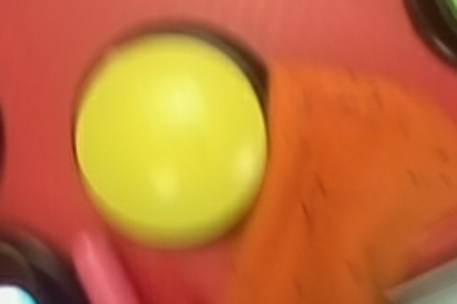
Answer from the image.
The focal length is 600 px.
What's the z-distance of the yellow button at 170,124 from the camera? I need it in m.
0.222
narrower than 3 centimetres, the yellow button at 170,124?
no
